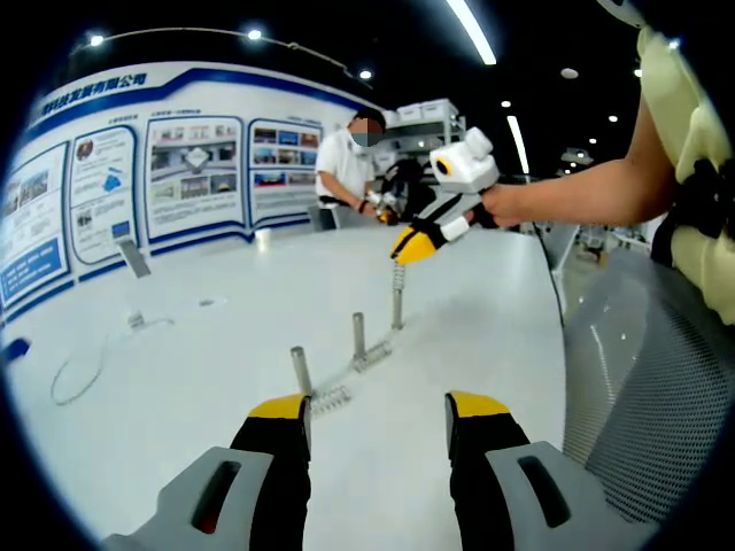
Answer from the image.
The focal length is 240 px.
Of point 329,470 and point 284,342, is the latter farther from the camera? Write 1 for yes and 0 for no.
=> 1
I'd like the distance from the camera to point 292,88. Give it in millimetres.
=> The depth is 1954 mm.
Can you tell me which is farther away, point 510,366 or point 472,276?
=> That would be point 472,276.
